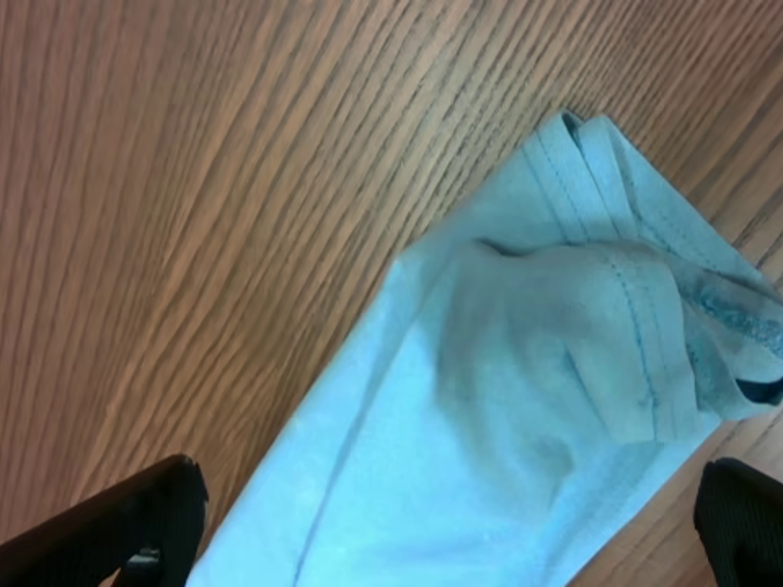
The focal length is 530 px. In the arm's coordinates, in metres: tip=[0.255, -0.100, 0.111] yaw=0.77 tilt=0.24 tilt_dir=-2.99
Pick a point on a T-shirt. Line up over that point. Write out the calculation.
T-shirt: pixel (588, 341)
Going straight down, the gripper lands at: (500, 331)
Error right in the picture ≈ 0.026 m
Error up in the picture ≈ 0.001 m
Picture right, in the arm's axes = (cos(yaw), sin(yaw)) = (cos(0.77), sin(0.77)) = (0.718, 0.696)
Picture up, in the arm's axes = (-sin(yaw), cos(yaw)) = (-0.696, 0.718)
Move = error right × picture right + error up × picture up = 0.026 × (0.718, 0.696) + 0.001 × (-0.696, 0.718) = (0.018, 0.019) m
New position = tip + move = (0.255, -0.100) + (0.018, 0.019) = (0.273, -0.081) m
Distance to move = √(0.018² + 0.019²) = 0.026 m
Lined up before moving (within 0.02 m)? 0.026 ≥ 0.02, so no
